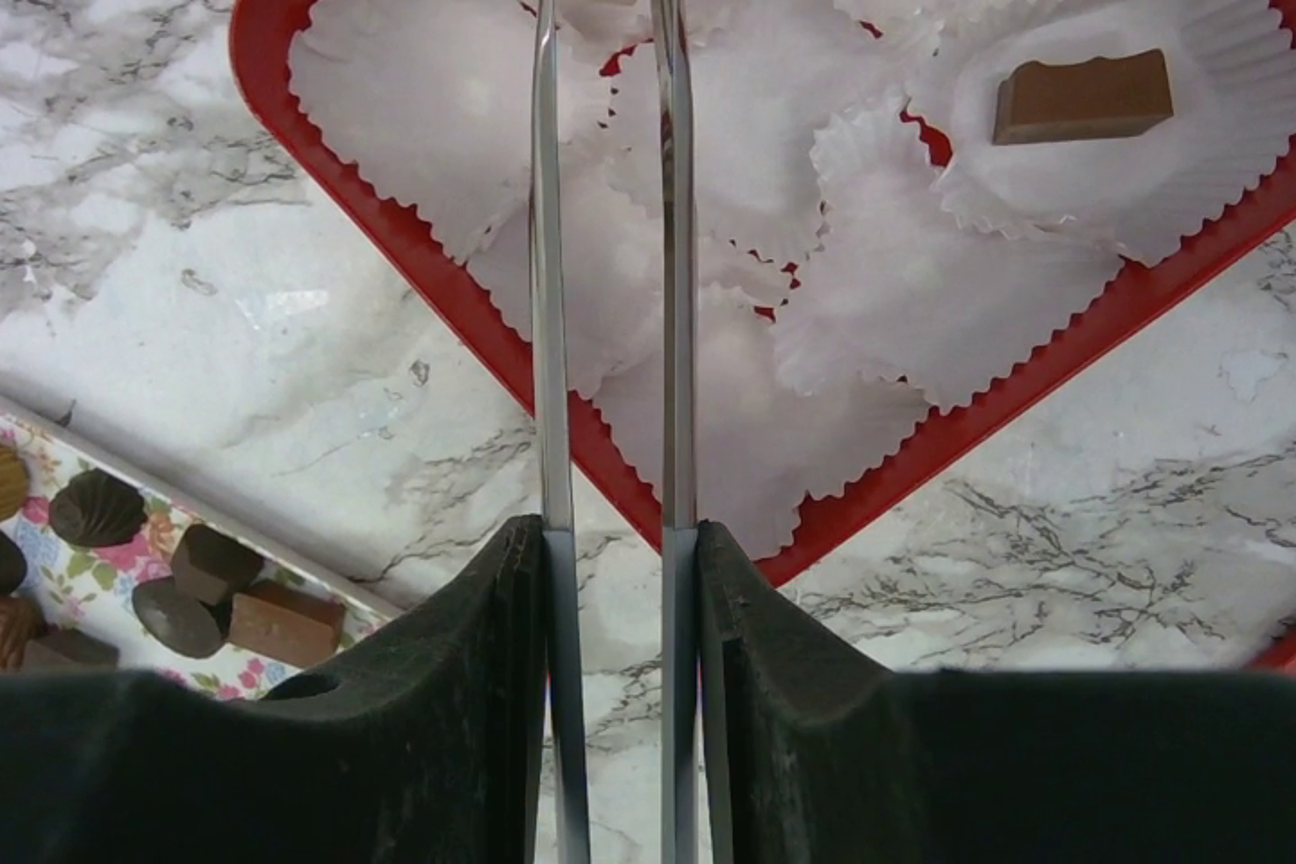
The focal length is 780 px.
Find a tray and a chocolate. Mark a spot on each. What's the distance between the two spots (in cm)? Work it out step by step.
Tray: at (78, 584), depth ≈ 29.0 cm
Chocolate: at (1089, 99), depth ≈ 18.3 cm
Difference in the image plane ≈ 34.6 cm
Depth difference = 29.0 - 18.3 = 10.7 cm
Total distance = √(difference in the image plane² + depth difference²) = √(34.6² + 10.7²) = 36.2 cm
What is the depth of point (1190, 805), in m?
0.030
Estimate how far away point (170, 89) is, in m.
0.234
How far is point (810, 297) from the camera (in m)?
0.218
